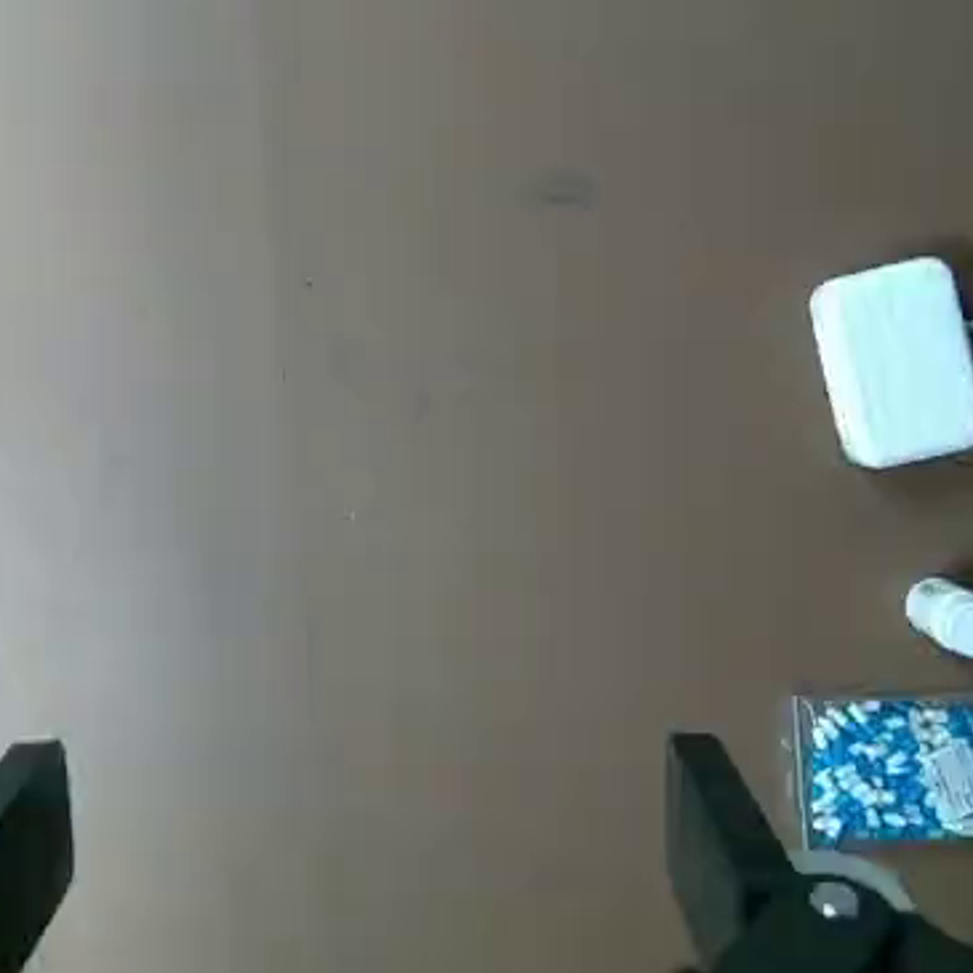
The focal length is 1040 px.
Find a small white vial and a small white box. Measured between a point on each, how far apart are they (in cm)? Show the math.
Small white vial: pixel (942, 609), depth ≈ 56.0 cm
Small white box: pixel (894, 339), depth ≈ 55.9 cm
Offset across the image ≈ 14.9 cm
Depth offset = 56.0 - 55.9 = 0.1 cm
Total distance = √(offset across the image² + depth offset²) = √(14.9² + 0.1²) = 14.9 cm
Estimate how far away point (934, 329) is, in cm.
55.6
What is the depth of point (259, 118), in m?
0.620
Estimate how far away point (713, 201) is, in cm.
60.0
